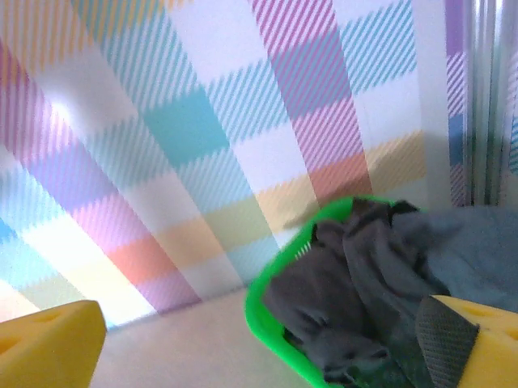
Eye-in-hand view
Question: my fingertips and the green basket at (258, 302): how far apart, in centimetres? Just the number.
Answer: 34.2

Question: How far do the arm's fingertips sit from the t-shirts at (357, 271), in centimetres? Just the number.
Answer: 27.8

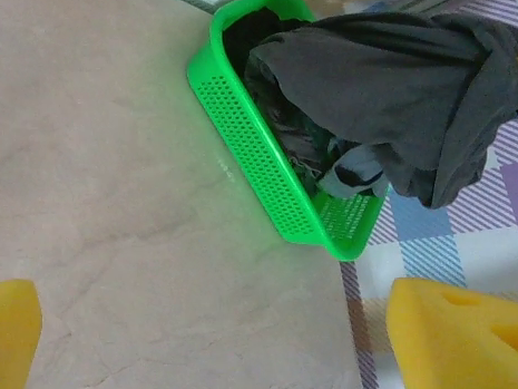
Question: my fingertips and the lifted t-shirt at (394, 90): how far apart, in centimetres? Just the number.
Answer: 39.8

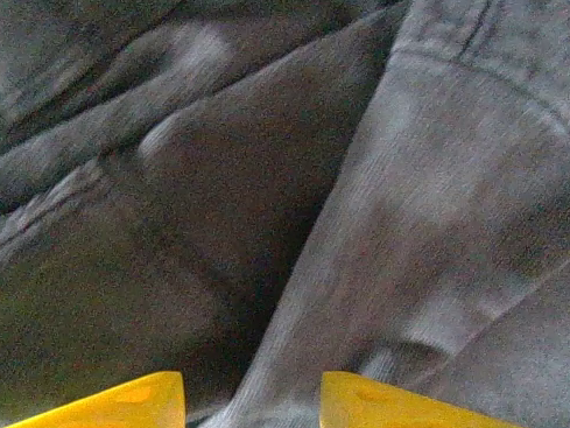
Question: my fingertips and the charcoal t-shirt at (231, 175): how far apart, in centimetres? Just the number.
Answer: 4.7

